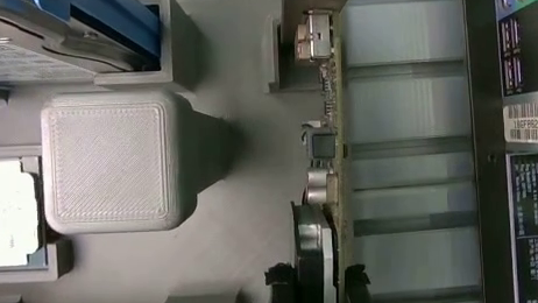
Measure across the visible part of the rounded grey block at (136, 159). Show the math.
Physical size ≈ 2.8 cm
Edge pixels: (134, 90), (140, 230)
Size in the image = √((140 − 134)² + (230 − 90)²) = 140 px
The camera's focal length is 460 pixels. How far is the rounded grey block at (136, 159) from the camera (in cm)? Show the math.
Depth = focal length × physical size / size in the image = 460 × 2.8 / 140 = 9.2 cm
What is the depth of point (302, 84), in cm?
22.4
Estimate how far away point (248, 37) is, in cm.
23.3
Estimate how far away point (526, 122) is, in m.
0.201
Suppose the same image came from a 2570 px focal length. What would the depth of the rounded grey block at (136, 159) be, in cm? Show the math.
Depth = focal length × physical size / size in the image = 2570 × 2.8 / 140 = 51.4 cm
